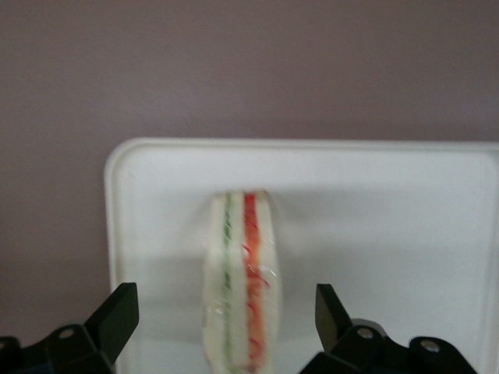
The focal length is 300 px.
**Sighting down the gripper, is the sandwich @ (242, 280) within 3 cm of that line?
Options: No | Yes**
Yes

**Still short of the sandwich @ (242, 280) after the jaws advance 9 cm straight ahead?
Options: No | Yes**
No

